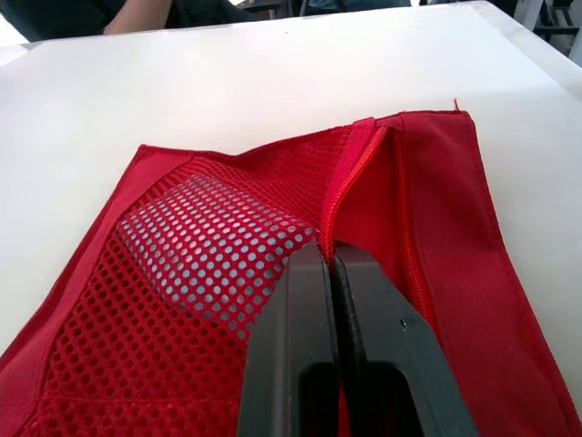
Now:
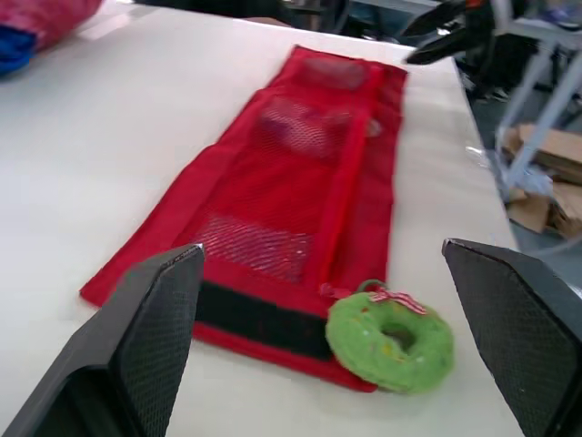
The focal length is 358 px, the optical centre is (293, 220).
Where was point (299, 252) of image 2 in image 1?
out of view
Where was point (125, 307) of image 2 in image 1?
on the gripper
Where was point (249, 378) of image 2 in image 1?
out of view
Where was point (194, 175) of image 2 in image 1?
out of view
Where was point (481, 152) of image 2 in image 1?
out of view
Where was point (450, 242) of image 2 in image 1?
on the gripper
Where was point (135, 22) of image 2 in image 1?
out of view
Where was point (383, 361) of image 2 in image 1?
out of view
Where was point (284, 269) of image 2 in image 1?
out of view
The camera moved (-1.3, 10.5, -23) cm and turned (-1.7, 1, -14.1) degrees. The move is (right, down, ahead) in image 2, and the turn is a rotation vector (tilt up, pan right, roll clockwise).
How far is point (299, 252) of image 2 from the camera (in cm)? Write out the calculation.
Same point in image 1: out of view, so can't triangulate
Estimated depth ≈ 24.6 cm
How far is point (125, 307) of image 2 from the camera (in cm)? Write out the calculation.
Same point in image 1: it moves with the camera, so can't triangulate
Estimated depth ≈ 6.6 cm
